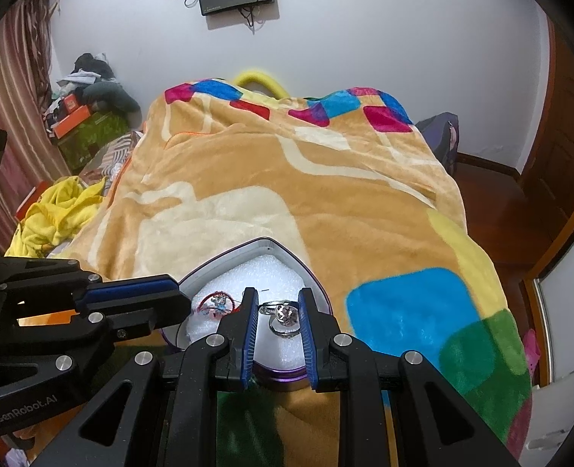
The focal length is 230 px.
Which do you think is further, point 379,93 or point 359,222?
point 379,93

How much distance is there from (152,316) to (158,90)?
5.634 feet

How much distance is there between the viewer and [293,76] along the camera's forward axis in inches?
44.20

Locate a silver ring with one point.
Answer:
(284, 313)

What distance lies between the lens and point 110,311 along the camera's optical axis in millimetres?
76

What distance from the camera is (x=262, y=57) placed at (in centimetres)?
104.7

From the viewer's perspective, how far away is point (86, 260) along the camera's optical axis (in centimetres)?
19.0

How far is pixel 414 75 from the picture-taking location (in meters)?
0.967

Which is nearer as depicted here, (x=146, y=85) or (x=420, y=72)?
(x=420, y=72)

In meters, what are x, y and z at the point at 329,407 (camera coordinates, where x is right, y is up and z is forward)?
(0.025, -0.096, 0.103)

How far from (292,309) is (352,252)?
7.4 centimetres

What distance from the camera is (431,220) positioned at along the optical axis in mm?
198

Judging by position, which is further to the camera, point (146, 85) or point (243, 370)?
point (146, 85)

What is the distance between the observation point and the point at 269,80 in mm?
1130

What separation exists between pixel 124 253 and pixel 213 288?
0.456 ft

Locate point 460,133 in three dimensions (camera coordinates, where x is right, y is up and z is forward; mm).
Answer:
(1199, 685, 1173)

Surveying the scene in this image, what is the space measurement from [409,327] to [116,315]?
166 millimetres

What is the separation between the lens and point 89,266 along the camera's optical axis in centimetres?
17.0
